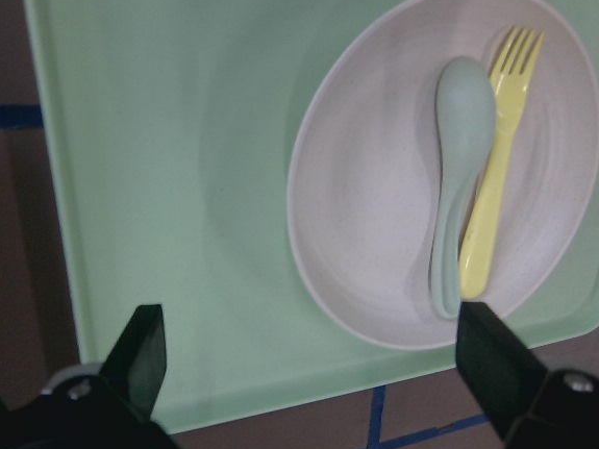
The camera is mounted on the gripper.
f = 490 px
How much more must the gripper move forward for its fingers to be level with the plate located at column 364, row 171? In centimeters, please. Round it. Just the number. 12
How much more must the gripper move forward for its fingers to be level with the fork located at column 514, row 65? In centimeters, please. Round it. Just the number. 14
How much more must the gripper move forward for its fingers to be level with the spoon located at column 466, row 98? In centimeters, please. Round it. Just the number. 13
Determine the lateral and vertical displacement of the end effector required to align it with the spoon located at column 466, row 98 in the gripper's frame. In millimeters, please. right by 90; up by 71
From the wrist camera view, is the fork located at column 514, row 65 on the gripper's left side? No
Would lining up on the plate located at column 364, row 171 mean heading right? Yes
